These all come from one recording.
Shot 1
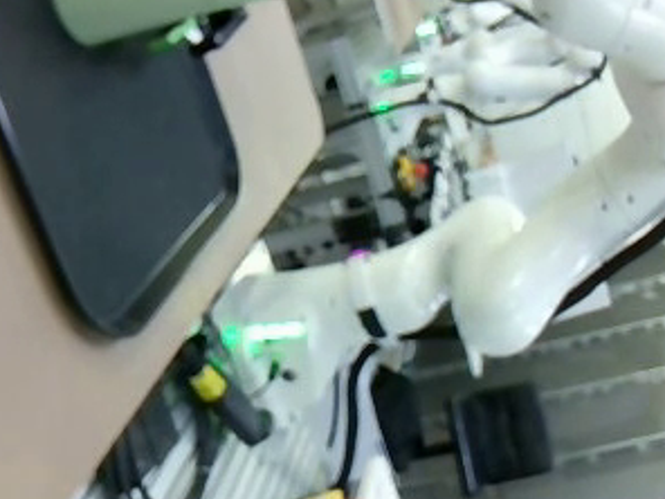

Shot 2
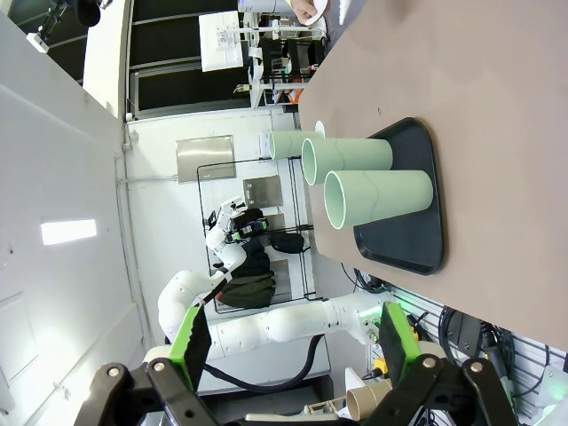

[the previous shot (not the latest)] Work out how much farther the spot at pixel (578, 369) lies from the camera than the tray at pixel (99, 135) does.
The spot at pixel (578, 369) is 391.0 centimeters farther back.

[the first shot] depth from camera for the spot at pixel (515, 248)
It's roughly 91.4 centimeters from the lens.

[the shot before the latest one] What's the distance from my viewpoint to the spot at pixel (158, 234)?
Roughly 61.0 centimeters from the viewpoint.

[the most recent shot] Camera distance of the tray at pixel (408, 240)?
Approximately 56.6 centimeters.

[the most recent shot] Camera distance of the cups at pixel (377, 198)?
44.3 centimeters, roughly.

